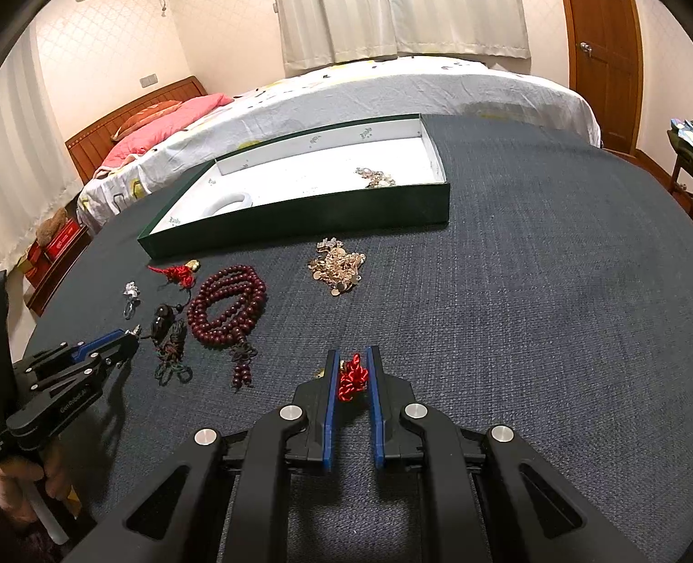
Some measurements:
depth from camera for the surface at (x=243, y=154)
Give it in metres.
0.389

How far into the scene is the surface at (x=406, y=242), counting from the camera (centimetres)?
19.7

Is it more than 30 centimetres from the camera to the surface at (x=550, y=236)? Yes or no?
no

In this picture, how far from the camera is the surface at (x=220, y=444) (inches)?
2.4

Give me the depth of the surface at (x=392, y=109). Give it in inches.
19.8

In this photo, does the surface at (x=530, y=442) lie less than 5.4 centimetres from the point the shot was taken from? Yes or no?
no

